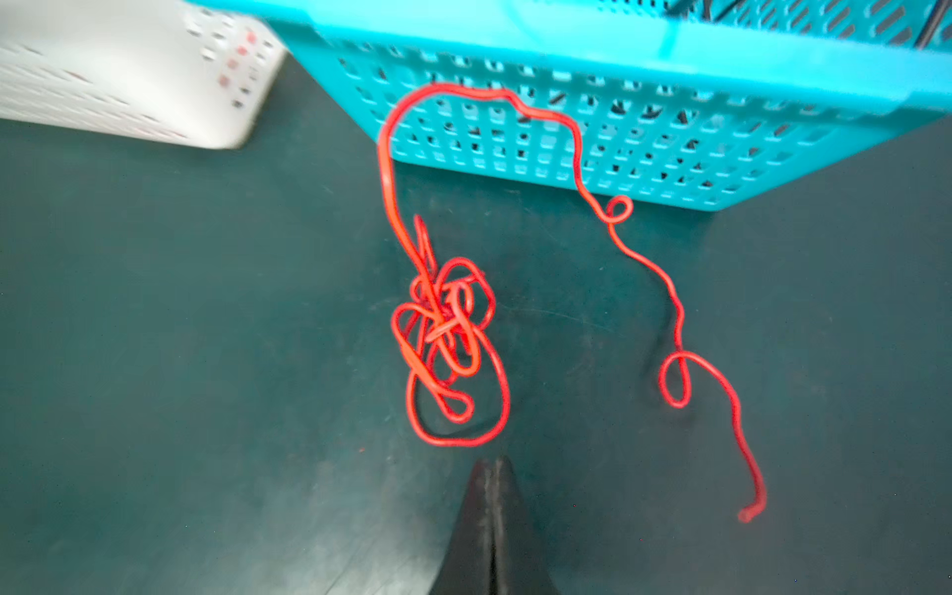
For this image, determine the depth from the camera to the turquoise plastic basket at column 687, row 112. Looking through the camera, the turquoise plastic basket at column 687, row 112 is about 11.5 cm away.
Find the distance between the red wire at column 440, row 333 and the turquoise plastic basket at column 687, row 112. Measured point to point, the red wire at column 440, row 333 and the turquoise plastic basket at column 687, row 112 are 12.2 cm apart.
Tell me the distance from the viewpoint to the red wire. The z-distance from the camera to the red wire is 14.8 cm.
